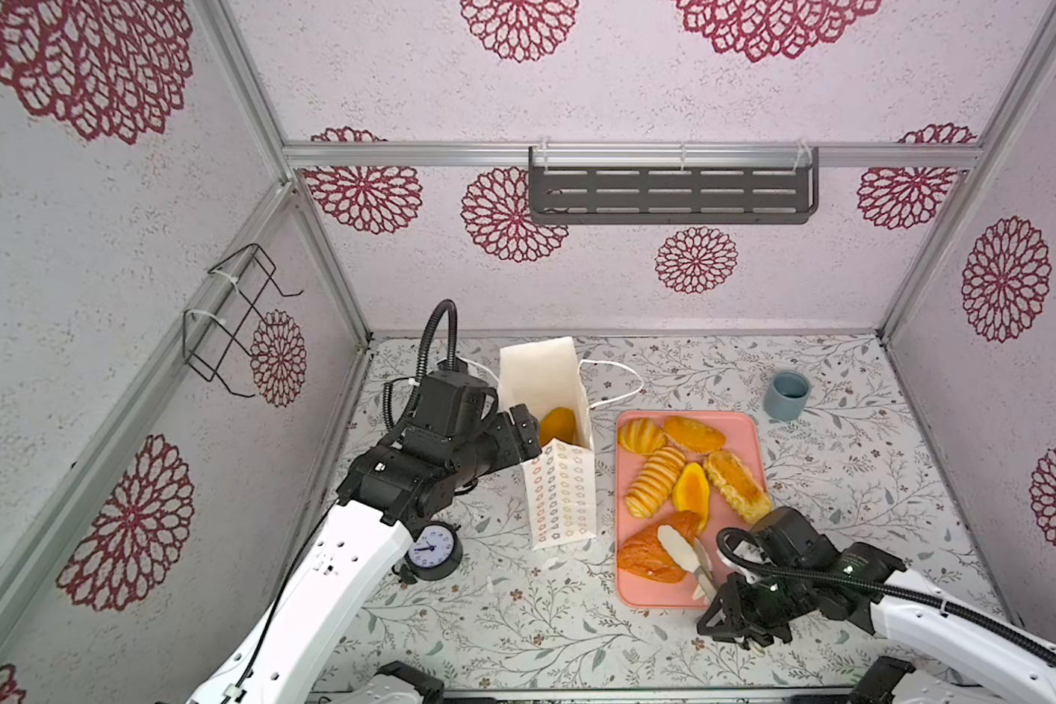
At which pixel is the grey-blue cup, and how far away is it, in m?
(786, 398), 1.045 m
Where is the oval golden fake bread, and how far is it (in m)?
(690, 435), 1.012 m
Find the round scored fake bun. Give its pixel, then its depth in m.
(641, 436), 1.018 m
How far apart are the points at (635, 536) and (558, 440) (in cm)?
27.2
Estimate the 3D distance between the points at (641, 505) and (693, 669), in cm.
25.4
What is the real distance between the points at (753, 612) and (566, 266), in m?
0.753
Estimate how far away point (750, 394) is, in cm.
113.7
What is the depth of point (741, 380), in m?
1.160
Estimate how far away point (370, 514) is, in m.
0.476
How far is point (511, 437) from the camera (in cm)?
66.0
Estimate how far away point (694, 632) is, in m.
0.841
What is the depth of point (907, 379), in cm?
122.7
